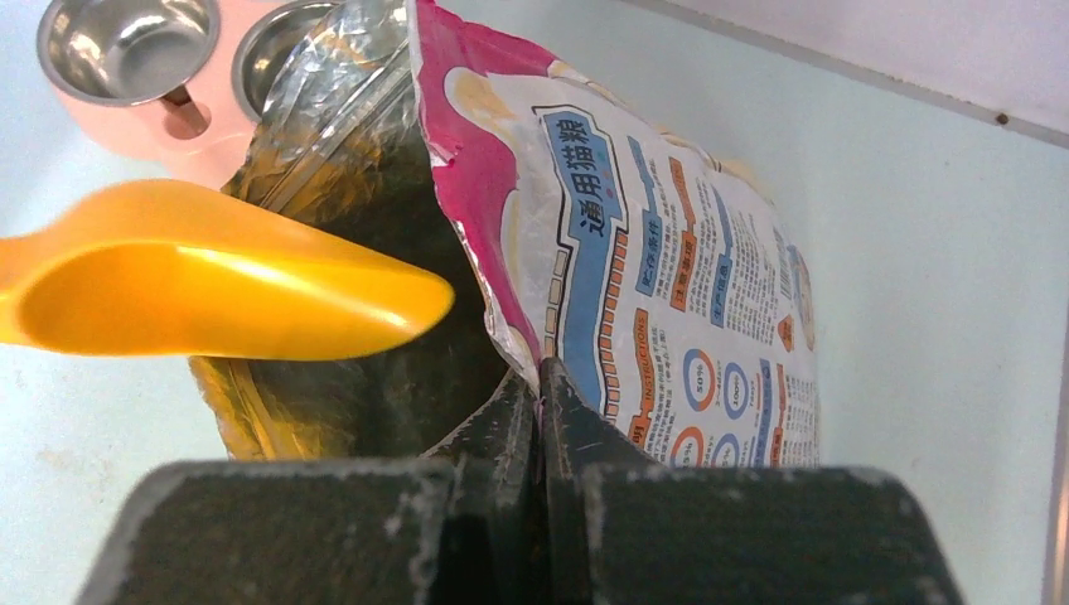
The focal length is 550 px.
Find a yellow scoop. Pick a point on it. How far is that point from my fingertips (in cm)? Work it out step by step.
Where the fingertips would meet: pixel (536, 368), depth ≈ 14.9 cm
Yellow scoop: pixel (172, 271), depth ≈ 14.9 cm
Ahead = object depth − fingertip depth = 14.9 − 14.9 = 0.0 cm
Right of the fingertips ≈ -10.1 cm
Down from the fingertips ≈ -2.7 cm
Distance = √(ahead² + right² + down²) = √(0.0² + (-10.1)² + (-2.7)²) = 10.5 cm
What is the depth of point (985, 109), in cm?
50.9
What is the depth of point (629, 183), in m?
0.189
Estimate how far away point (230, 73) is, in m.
0.415
